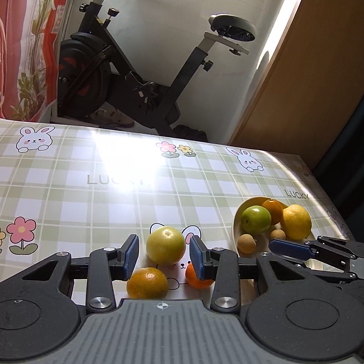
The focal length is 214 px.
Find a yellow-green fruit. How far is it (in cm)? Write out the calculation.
Pixel: (166, 245)
Edge pixels: (161, 265), (170, 226)
Span in the image = sqrt((170 - 161)**2 + (265 - 226)**2) = 40 px
Physical span ~ 4.5 cm
Depth = focal length * physical span / span in the image = 214 * 4.5 / 40 = 24.1 cm
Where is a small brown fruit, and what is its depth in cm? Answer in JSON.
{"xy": [246, 243], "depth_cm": 26.9}
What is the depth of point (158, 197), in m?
0.32
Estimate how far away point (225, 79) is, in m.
1.06
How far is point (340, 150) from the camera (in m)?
0.50
